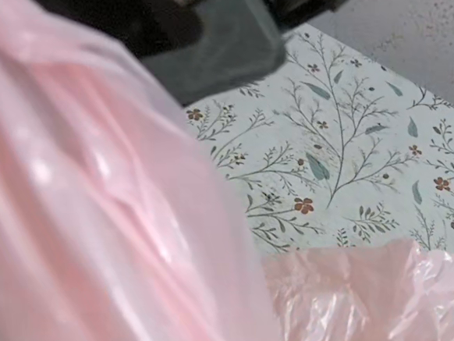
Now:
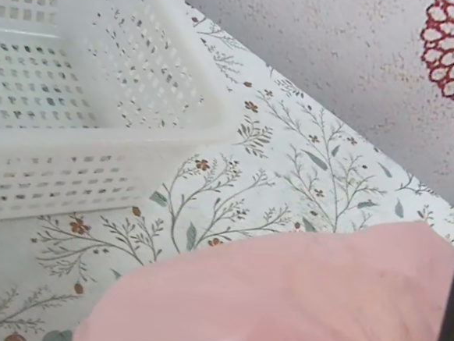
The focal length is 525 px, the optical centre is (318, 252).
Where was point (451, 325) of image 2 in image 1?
moved
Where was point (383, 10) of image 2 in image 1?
out of view
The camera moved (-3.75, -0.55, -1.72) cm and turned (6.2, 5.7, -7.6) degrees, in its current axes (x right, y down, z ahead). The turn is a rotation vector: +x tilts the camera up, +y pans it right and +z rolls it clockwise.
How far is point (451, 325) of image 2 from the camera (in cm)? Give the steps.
Same point in image 1: it moved, so can't triangulate
Depth by eye ~ 9.6 cm
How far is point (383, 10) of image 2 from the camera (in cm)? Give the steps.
Same point in image 1: out of view, so can't triangulate
Depth by eye ~ 63.2 cm
